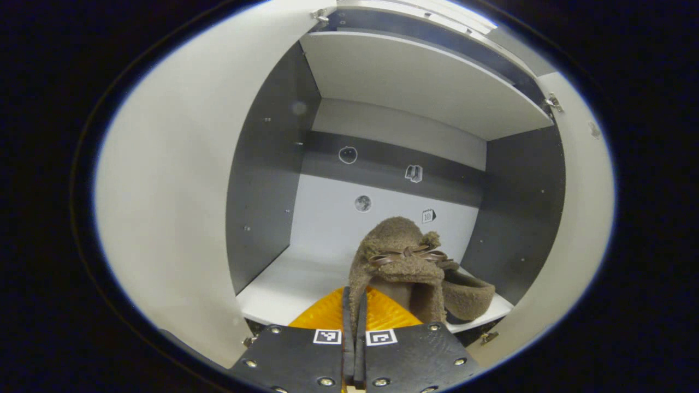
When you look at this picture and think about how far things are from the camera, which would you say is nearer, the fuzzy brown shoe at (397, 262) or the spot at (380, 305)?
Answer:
The spot at (380, 305).
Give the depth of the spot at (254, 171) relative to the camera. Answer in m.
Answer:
Roughly 0.202 meters.
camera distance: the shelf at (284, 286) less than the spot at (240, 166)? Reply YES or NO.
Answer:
NO.
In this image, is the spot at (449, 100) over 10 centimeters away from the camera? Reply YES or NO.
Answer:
YES.
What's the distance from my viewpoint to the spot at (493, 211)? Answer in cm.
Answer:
Roughly 34.8 centimeters.
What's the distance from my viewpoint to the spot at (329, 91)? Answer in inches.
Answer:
Roughly 13.6 inches.
